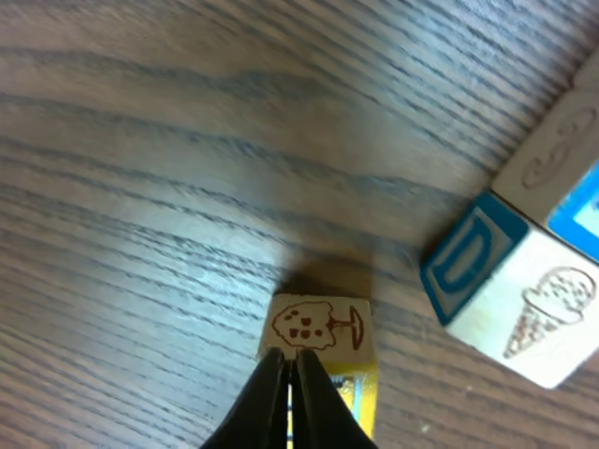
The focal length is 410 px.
**Question:** Is the point at [156, 382] farther from the camera than the point at [363, 324]? Return JSON.
**Answer:** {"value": true}

**Question:** How far back from the lens is the point at [116, 182]? Give it in centimeters. Roughly is fine. Return JSON.
**Answer:** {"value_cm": 12}

**Question:** Straight-line distance, the point at [156, 382] to the point at [402, 24]? Give it in centimeters. Roughly is fine. Return JSON.
**Answer:** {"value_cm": 14}

